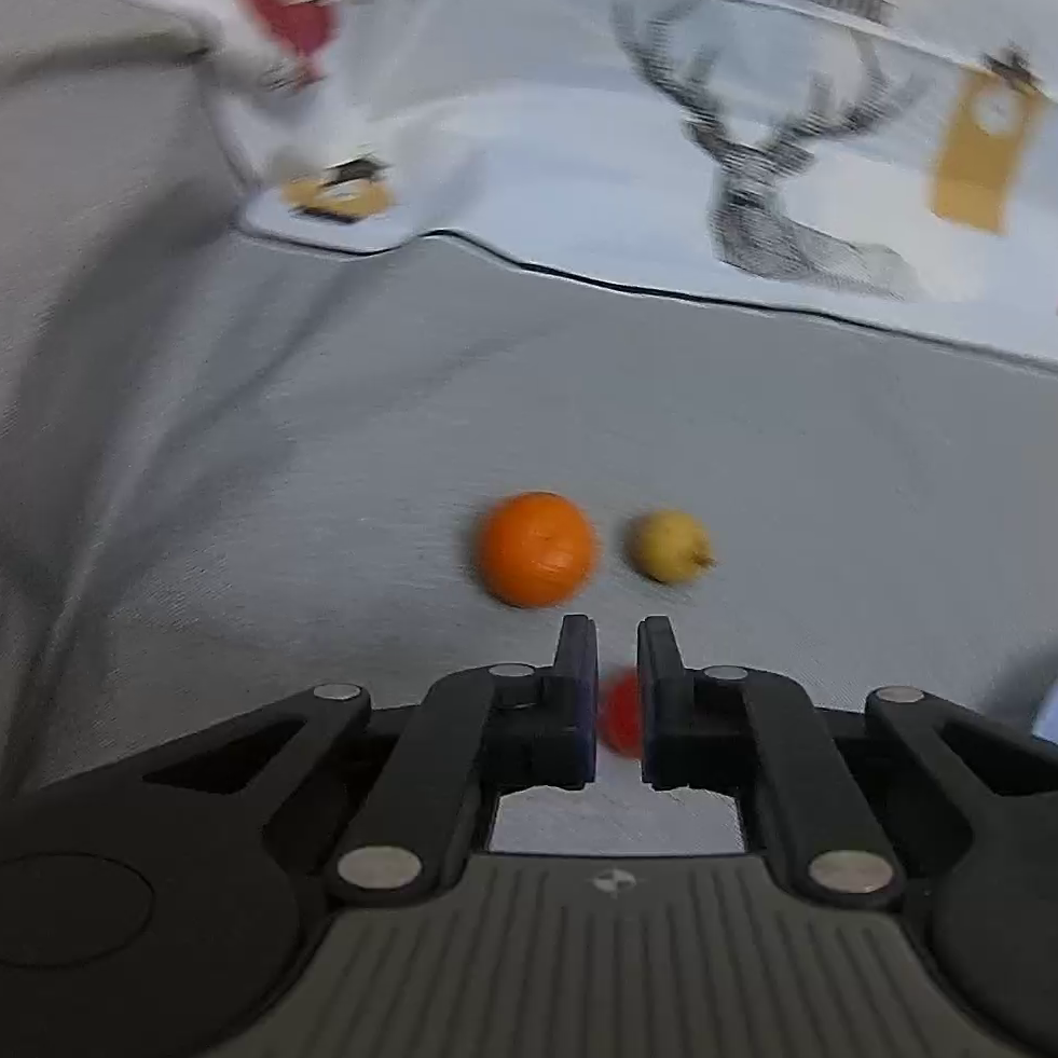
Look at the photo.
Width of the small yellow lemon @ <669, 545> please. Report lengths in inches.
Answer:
Around 1.2 in.
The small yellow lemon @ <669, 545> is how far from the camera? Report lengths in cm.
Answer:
Around 28.1 cm.
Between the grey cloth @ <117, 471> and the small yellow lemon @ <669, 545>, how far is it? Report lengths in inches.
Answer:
Around 8.4 in.
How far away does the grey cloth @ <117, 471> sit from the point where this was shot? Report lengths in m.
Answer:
Around 0.266 m.
